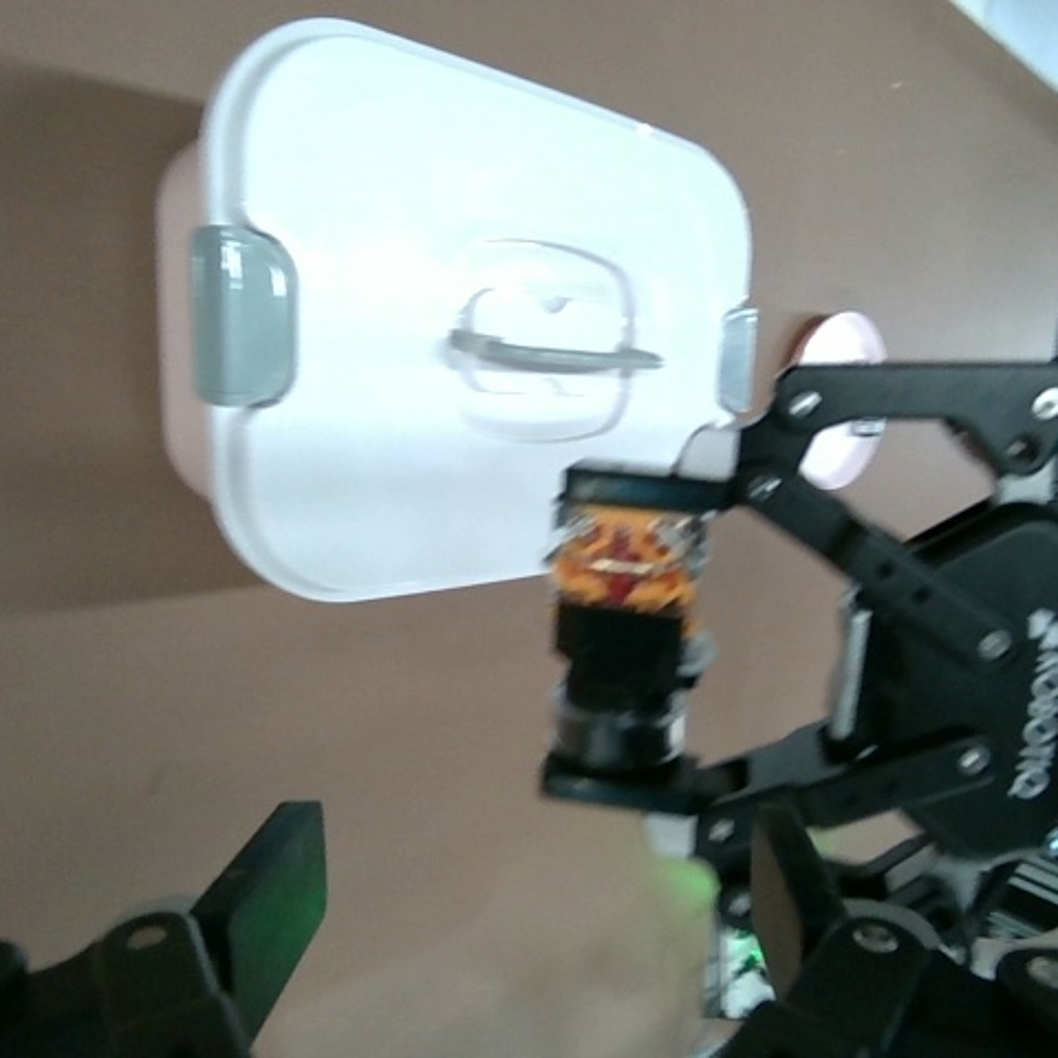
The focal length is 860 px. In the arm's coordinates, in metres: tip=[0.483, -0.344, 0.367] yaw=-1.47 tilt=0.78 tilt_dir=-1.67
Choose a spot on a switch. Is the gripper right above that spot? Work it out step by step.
Switch: pixel (629, 563)
Spot straight below the gripper: (52, 551)
Error right in the picture ≈ 0.026 m
Error up in the picture ≈ 0.055 m
Picture right, in the arm's axes = (cos(yaw), sin(yaw)) = (cos(-1.47), sin(-1.47)) = (0.101, -0.995)
Picture up, in the arm's axes = (-sin(yaw), cos(yaw)) = (0.995, 0.101)
Move = error right · picture right + error up · picture up = 0.026 · (0.101, -0.995) + 0.055 · (0.995, 0.101) = (0.057, -0.020) m
New position = tip + move = (0.483, -0.344) + (0.057, -0.020) = (0.540, -0.364) m
Length of the move = √(0.057² + (-0.020)²) = 0.060 m
Lined up (within 0.02 m)? 0.060 ≥ 0.02, so no
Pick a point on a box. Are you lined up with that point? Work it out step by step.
Box: pixel (366, 265)
Spot straight below the gripper: (52, 551)
Error right in the picture ≈ 0.098 m
Error up in the picture ≈ 0.130 m
Picture right, in the arm's axes = (cos(yaw), sin(yaw)) = (cos(-1.47), sin(-1.47)) = (0.101, -0.995)
Picture up, in the arm's axes = (-sin(yaw), cos(yaw)) = (0.995, 0.101)
Move = error right · picture right + error up · picture up = 0.098 · (0.101, -0.995) + 0.130 · (0.995, 0.101) = (0.139, -0.084) m
New position = tip + move = (0.483, -0.344) + (0.139, -0.084) = (0.622, -0.428) m
Length of the move = √(0.139² + (-0.084)²) = 0.162 m
Lined up (within 0.02 m)? 0.162 ≥ 0.02, so no
